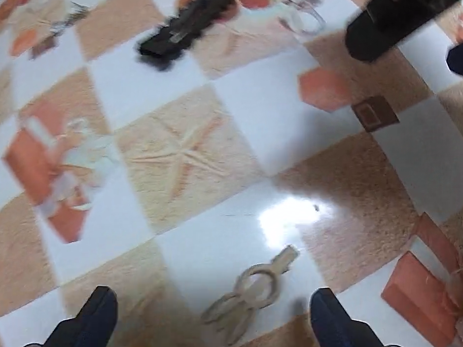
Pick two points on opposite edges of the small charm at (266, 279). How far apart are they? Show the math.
Physical size ≈ 5.4 cm
Endpoints: (217, 330), (296, 249)
Size in the image = √((296 − 217)² + (330 − 249)²) = 113 px
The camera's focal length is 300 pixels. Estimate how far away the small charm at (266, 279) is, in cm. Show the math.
Depth = focal length × physical size ÷ size in the image = 300 × 5.4 ÷ 113 = 14.3 cm
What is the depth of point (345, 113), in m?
0.151
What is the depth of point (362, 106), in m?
0.151
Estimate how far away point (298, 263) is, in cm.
13.9
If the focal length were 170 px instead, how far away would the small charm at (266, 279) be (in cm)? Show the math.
Depth = focal length × physical size ÷ size in the image = 170 × 5.4 ÷ 113 = 8.1 cm
